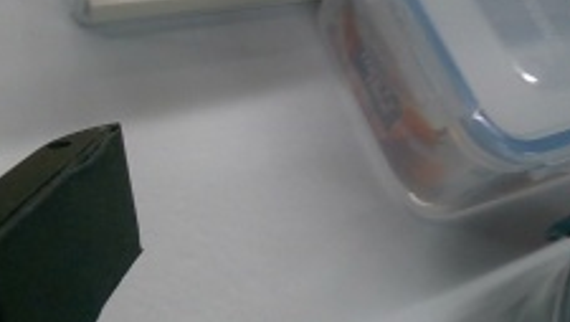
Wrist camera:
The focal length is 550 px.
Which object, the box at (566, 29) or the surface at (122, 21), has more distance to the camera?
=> The surface at (122, 21).
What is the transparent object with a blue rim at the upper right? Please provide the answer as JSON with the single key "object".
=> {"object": "lidded food storage container"}
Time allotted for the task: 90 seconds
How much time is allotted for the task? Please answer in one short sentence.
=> The time allotted for the task is 90 seconds.
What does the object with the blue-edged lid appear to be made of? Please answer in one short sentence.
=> It appears to be made of clear plastic.
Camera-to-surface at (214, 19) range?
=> 24.0 cm.
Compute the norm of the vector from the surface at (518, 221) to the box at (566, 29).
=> 8.4 cm.
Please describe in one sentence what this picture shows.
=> The picture shows a clear lidded container on a white surface, with a dark gripper part at the left and portions of other objects at the edges of the view.
